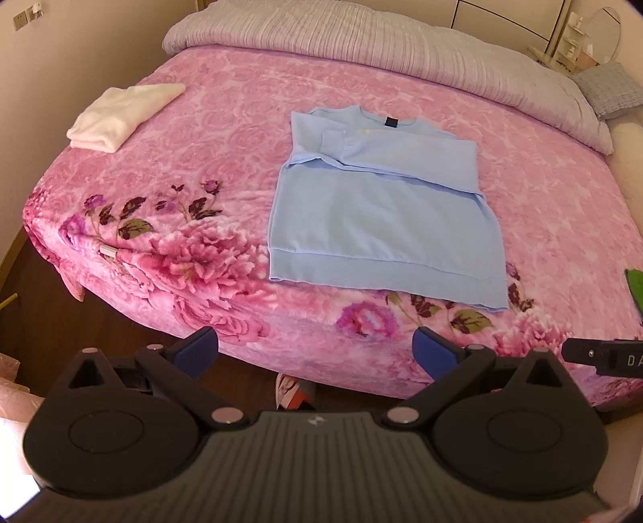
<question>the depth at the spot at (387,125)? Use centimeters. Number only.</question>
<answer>69.1</answer>
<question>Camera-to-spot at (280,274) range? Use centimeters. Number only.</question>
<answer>45.0</answer>
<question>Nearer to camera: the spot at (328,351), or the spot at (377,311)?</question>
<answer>spot at (377,311)</answer>
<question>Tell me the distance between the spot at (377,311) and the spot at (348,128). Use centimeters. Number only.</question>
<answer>43.7</answer>
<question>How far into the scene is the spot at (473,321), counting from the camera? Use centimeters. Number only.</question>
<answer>43.1</answer>
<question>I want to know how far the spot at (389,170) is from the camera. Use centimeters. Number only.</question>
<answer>58.2</answer>
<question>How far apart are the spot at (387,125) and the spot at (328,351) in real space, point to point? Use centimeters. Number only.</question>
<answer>55.1</answer>
